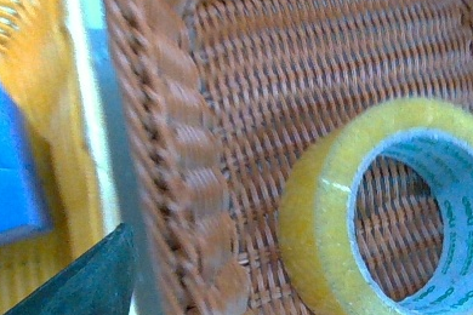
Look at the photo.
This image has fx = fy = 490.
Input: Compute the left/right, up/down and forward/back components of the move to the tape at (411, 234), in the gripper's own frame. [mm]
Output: Go 60 millimeters to the right, 100 millimeters down and 120 millimeters forward.
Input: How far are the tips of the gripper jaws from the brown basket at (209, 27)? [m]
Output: 0.176 meters away.
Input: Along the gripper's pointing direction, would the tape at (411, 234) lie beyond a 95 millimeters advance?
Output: yes
